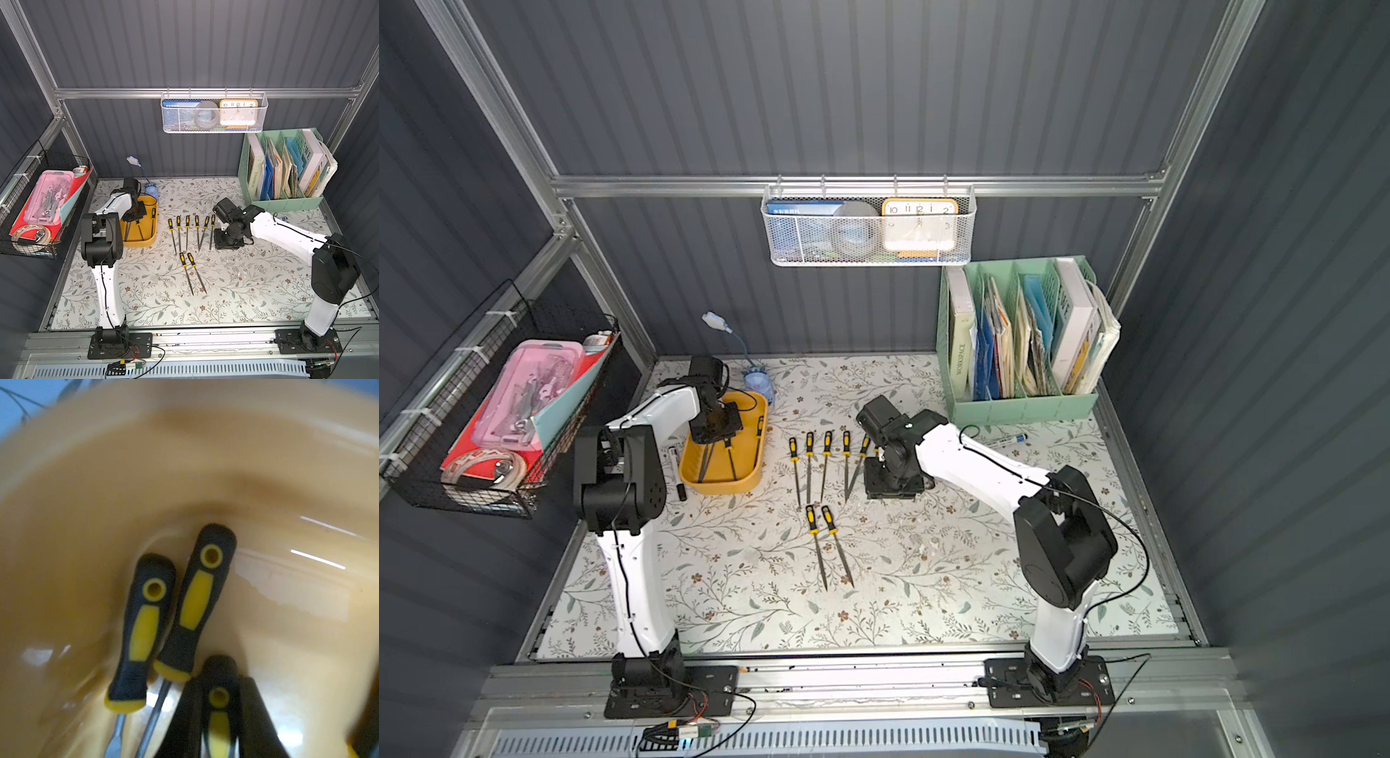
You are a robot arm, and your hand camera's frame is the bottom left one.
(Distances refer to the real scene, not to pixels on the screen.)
distance from point 160,620 to point 243,603 - 4 centimeters
point 166,746 camera distance - 6 centimeters
3D dist point 175,619 to point 210,726 - 4 centimeters
distance from camera to point 210,726 - 7 centimeters
